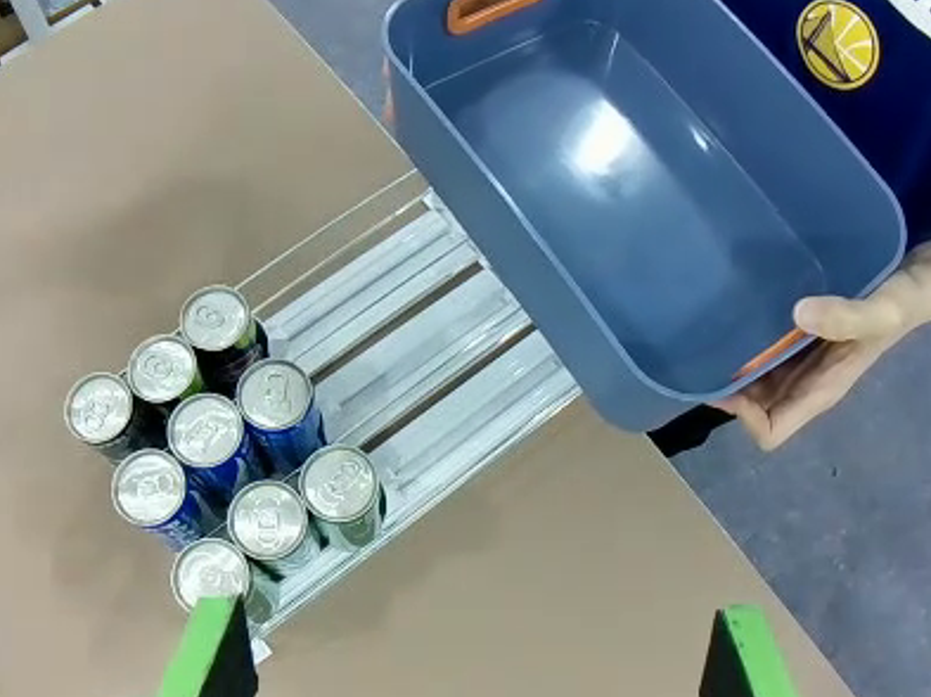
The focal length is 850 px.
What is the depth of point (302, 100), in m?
0.812
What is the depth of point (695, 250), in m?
0.528
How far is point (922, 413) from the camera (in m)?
1.755
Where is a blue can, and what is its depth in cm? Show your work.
Position in the image: (273, 397)
Edge pixels: (250, 428), (313, 400)
Size in pixels = sqrt((313 - 250)**2 + (428 - 400)**2) = 69 px
Real size ~ 4.6 cm
Depth = focal length * real size / size in pixels = 850 * 4.6 / 69 = 56.7 cm
